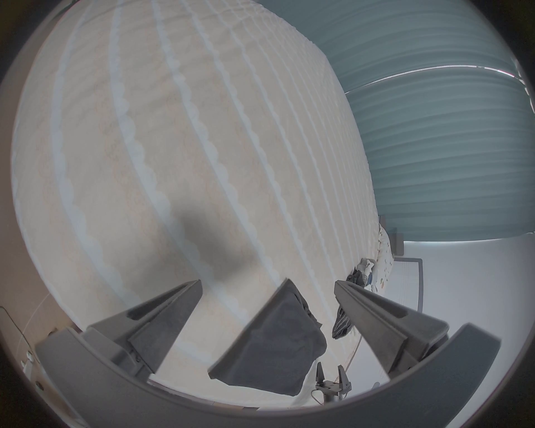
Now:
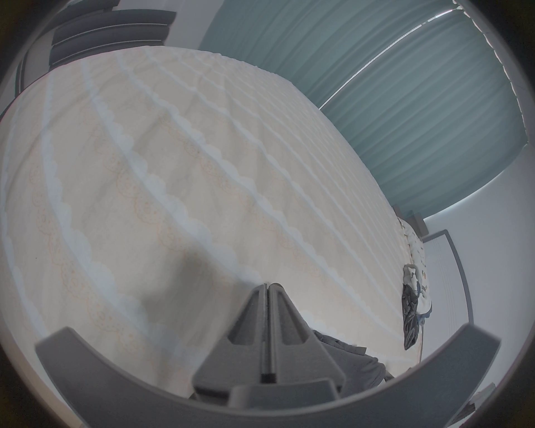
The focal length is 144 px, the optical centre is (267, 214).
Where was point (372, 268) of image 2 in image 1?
[314, 196]
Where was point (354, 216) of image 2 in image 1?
[315, 146]
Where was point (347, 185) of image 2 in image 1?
[323, 129]
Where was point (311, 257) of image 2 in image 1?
[236, 108]
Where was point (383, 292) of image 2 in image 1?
[322, 236]
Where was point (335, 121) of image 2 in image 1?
[356, 110]
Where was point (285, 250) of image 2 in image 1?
[215, 87]
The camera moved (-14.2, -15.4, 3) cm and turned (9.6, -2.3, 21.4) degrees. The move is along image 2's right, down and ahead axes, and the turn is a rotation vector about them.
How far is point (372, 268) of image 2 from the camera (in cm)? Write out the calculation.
Match in image 1: (314, 196)
Lens distortion: too large to triangulate
Depth ≈ 28.3 cm
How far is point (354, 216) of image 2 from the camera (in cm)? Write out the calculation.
Match in image 1: (315, 146)
Lens distortion: too large to triangulate
Depth ≈ 32.5 cm
